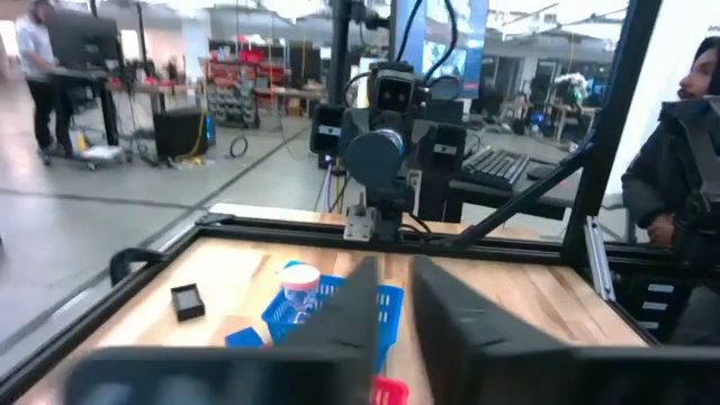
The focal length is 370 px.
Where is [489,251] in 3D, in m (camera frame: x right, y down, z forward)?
(0.244, 0.088, 0.701)

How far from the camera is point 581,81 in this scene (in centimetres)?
435.9

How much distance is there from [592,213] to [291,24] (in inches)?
191.27

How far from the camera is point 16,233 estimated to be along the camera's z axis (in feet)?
7.83

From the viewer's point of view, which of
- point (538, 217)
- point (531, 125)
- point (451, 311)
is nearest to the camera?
point (451, 311)

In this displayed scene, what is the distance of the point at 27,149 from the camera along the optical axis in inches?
160.79

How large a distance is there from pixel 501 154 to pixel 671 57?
3.05 metres

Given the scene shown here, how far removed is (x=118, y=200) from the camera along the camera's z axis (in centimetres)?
303.8

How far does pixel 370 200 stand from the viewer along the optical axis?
2.266 feet

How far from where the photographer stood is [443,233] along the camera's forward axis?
2.491 ft

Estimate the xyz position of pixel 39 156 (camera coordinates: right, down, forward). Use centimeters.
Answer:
(-351.2, -53.1, 391.1)

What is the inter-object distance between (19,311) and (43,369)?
1.87m

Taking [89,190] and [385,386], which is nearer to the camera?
[385,386]

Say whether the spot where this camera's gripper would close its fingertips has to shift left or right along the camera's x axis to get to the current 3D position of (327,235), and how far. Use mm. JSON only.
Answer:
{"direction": "left", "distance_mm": 80}

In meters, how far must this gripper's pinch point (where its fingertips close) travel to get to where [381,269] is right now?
0.54

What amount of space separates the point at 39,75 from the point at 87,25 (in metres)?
0.61

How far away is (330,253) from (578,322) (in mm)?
417

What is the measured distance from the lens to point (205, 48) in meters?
4.60

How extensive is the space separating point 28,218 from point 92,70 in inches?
62.33

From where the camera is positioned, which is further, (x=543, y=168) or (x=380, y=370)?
(x=543, y=168)

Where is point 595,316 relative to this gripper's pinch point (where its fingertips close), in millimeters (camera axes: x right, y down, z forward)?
(343, 150, 440)

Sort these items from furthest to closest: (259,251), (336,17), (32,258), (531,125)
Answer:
(531,125)
(32,258)
(336,17)
(259,251)

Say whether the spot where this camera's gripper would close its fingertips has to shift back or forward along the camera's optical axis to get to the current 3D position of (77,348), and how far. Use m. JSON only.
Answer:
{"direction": "forward", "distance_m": 0.308}

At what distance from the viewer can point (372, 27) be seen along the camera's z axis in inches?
44.06

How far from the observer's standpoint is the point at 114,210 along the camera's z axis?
2862 millimetres

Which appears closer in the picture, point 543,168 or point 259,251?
point 259,251

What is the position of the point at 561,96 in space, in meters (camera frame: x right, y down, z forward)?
(2.435, -1.345, 4.432)
